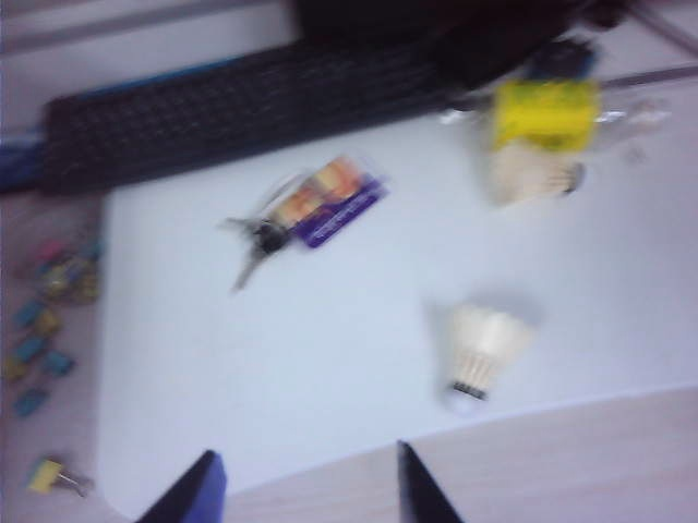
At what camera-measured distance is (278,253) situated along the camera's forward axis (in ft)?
1.585

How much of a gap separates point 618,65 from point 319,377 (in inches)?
18.25

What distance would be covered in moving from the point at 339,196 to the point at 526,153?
7.29 inches

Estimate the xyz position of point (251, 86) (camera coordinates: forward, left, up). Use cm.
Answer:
(55.6, 12.0, 19.8)

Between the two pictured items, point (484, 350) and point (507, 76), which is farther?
point (507, 76)

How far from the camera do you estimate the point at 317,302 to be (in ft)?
1.494

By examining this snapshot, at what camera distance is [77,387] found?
0.495 metres

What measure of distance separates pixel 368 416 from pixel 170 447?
0.537ft

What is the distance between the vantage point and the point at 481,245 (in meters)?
0.467

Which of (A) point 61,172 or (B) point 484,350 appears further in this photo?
(A) point 61,172

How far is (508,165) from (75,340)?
1.571 feet

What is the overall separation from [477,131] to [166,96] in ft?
1.147

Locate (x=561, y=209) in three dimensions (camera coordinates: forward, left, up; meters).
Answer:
(0.476, -0.194, 0.051)

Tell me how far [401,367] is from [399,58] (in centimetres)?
34.2

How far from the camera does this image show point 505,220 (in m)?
0.476

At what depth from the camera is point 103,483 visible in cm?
39.9

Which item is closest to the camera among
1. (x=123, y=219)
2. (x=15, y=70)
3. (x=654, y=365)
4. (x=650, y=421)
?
(x=654, y=365)

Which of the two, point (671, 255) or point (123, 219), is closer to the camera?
point (671, 255)

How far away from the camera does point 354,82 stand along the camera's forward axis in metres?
0.541

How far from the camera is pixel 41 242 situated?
1.705 ft

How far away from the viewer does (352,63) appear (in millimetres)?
555

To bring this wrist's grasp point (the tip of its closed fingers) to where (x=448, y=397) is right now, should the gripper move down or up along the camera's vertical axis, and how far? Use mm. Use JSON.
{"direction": "down", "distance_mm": 72}

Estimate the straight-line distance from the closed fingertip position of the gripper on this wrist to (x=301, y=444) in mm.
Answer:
325

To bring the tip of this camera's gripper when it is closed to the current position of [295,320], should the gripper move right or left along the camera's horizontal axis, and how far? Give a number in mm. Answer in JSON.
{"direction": "left", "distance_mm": 48}

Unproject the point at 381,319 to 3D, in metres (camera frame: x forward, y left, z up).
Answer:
(0.442, -0.020, -0.051)

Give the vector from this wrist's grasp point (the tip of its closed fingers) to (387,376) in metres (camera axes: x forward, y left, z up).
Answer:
(0.323, -0.034, -0.058)

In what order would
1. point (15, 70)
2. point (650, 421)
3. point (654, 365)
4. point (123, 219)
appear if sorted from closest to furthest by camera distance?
point (654, 365)
point (650, 421)
point (123, 219)
point (15, 70)
